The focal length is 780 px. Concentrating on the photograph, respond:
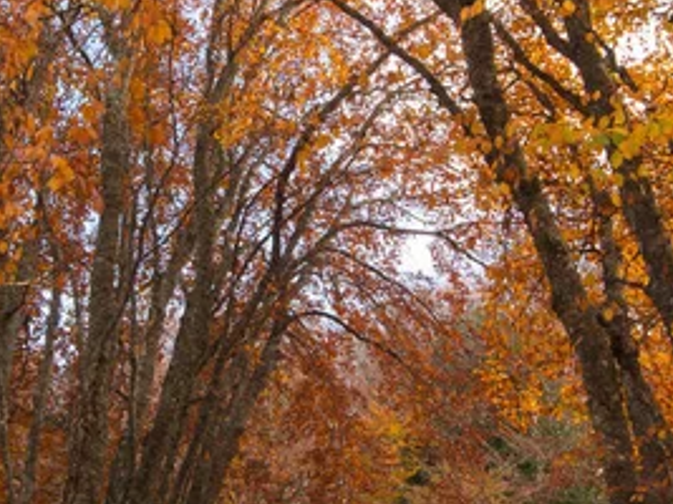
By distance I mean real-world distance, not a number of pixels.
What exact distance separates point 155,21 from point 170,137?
7.41 meters

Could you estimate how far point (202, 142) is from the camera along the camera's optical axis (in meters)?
10.3

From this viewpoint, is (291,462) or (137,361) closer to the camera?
(137,361)

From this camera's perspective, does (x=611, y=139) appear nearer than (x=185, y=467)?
Yes

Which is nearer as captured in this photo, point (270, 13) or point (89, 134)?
point (89, 134)

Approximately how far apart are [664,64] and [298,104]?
3.97m

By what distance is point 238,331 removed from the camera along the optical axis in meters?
10.0

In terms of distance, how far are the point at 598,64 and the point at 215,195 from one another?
677 cm

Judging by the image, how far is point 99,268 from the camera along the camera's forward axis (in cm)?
854

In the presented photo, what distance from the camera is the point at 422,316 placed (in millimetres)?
11095

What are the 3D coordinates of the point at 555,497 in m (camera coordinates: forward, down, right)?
(14.46, 4.35, 3.80)

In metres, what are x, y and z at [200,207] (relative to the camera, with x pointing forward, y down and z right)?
(10.00, -0.57, -1.79)

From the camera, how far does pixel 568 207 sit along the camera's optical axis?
757cm

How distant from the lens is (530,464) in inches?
638

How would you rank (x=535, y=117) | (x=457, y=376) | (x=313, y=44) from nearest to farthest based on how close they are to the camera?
(x=535, y=117)
(x=313, y=44)
(x=457, y=376)

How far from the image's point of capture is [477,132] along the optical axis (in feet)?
15.0

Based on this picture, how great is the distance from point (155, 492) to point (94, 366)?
2.40 meters

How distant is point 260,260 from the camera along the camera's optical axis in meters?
11.7

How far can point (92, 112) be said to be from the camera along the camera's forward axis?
3.12 meters

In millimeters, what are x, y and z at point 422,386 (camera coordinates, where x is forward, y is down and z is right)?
(10993, 1853, 1129)

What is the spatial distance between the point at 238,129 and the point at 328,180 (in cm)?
372

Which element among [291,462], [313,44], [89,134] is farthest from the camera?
[291,462]

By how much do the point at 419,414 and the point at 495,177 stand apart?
720cm
